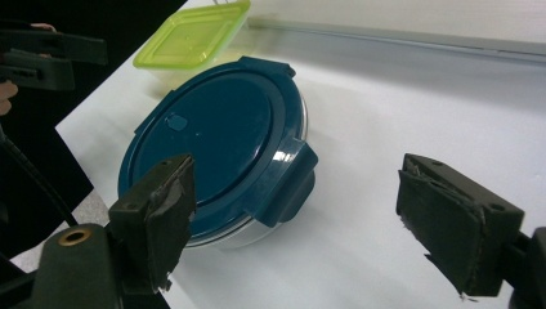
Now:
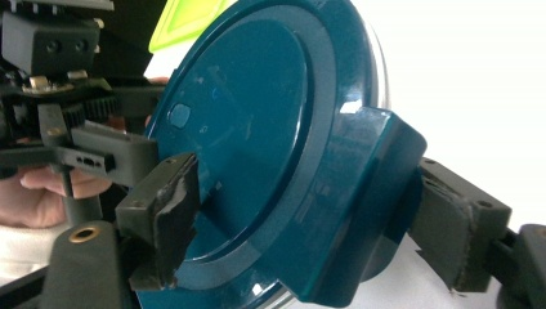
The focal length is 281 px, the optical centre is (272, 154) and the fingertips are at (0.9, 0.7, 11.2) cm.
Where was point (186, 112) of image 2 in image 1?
[183, 121]
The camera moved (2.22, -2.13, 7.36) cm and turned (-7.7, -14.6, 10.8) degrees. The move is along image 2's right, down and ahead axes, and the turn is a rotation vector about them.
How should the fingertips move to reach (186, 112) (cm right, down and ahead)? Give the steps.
Match in image 1: (183, 121)
Lens distortion: small
Corrected for the turn = (183, 121) rotated by (7.7, 14.6, -10.8) degrees = (248, 95)
Disparity in x = 248 - 186 = 62 px
Pixels from centre = 248 - 272 = -24 px
Depth = (focal length * move right - pixels from centre * move ahead) / disparity = (281 * 2.22 - (-24) * 7.36) / 62 = (623.82 - (-176.64)) / 62 = 800.46 / 62 = 12.9 cm
Right of the camera = (x - centre x) * depth / focal length = (186 - 272) * 12.9 / 281 = -3.9 cm
Down from the camera = (y - centre y) * depth / focal length = (112 - 154) * 12.9 / 281 = -1.9 cm
Offset = (right, down, depth) - fingertips = (-3.9, -1.9, 12.9) - (0.9, 0.7, 11.2) = (-4.8, -2.6, 1.7) cm
Between the fingers? no
